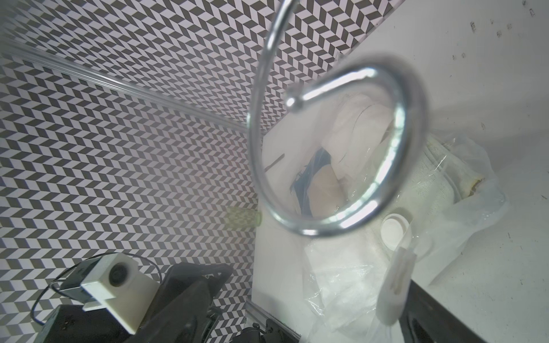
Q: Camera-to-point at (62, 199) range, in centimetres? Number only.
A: 54.1
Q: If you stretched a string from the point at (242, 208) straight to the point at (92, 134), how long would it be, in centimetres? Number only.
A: 55.5
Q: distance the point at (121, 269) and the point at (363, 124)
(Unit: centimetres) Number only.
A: 44.9
